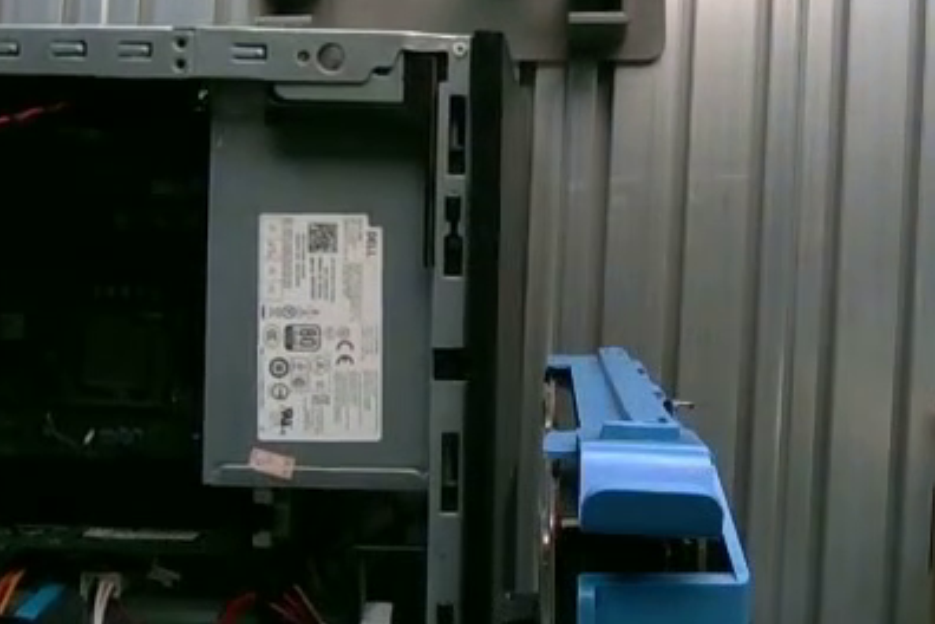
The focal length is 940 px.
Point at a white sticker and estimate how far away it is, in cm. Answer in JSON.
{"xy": [317, 261], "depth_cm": 31.9}
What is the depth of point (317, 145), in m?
0.32
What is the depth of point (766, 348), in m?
0.48
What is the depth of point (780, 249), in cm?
47.8
